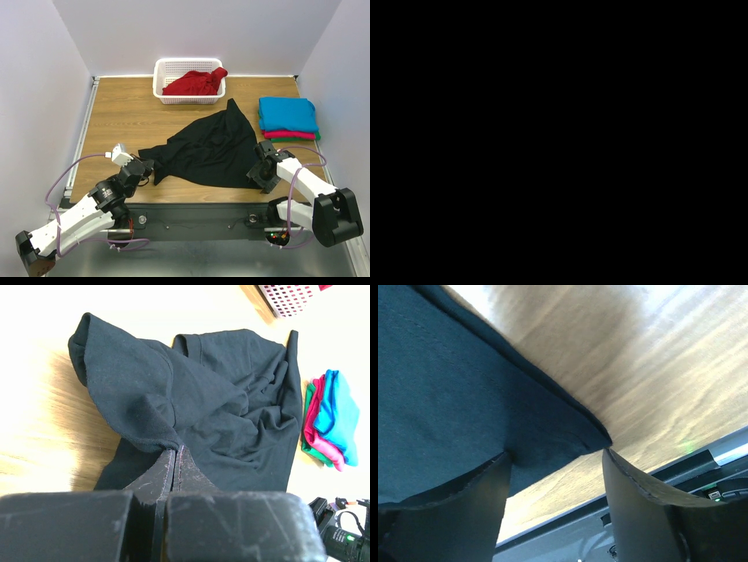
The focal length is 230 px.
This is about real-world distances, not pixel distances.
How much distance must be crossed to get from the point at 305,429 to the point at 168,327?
467 millimetres

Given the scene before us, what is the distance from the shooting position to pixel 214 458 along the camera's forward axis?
332 mm

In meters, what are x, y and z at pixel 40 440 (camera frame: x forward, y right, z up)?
(0.194, -0.126, -0.012)

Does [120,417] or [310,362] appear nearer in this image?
[120,417]

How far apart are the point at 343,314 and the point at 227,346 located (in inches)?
22.73

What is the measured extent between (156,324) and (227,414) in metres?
0.151

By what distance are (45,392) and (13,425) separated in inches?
1.44

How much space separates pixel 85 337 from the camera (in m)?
0.173

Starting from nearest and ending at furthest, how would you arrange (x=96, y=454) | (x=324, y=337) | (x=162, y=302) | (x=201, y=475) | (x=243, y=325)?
(x=201, y=475) < (x=96, y=454) < (x=162, y=302) < (x=243, y=325) < (x=324, y=337)

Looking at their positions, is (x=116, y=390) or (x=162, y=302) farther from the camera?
(x=162, y=302)

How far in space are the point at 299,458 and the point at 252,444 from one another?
27.7 centimetres

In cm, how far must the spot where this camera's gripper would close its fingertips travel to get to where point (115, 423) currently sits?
5.5

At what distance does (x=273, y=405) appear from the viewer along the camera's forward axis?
46.2cm

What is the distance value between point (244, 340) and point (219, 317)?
6.0 centimetres

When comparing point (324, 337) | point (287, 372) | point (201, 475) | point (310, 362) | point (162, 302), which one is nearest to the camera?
point (201, 475)

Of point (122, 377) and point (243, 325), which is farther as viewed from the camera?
point (243, 325)

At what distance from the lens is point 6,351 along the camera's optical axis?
177mm

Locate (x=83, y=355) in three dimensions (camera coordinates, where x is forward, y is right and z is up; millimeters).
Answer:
(181, -83, 57)

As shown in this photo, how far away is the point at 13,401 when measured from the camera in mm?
180

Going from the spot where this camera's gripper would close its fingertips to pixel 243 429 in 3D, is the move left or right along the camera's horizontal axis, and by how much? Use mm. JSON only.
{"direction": "right", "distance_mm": 96}

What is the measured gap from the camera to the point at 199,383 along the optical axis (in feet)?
0.850

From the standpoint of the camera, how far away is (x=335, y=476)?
74.1 centimetres

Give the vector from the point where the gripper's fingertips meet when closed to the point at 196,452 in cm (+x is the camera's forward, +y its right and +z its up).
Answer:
(15.2, 1.8, -1.8)

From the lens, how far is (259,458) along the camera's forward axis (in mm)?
417

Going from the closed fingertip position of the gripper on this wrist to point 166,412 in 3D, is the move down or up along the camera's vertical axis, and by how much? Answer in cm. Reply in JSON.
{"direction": "up", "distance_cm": 3.0}

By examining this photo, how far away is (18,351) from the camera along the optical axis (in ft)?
0.598

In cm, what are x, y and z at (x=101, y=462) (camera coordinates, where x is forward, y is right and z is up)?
(23.1, -8.7, -3.7)
